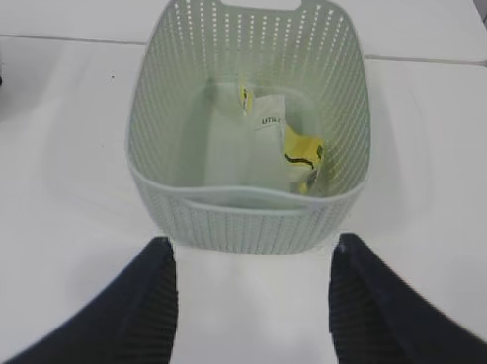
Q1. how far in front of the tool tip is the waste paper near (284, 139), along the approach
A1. Approximately 259 mm

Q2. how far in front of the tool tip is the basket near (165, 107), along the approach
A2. Approximately 253 mm

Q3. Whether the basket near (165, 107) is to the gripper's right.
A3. No

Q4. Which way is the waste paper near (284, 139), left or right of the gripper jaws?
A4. Right

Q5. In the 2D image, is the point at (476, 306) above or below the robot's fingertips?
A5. Below

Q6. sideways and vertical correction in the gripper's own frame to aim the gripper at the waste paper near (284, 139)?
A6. Right: 32 mm, down: 82 mm

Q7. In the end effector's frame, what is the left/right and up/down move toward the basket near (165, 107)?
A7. Left: 61 mm, down: 51 mm

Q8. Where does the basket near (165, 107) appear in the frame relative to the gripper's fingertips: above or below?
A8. Above

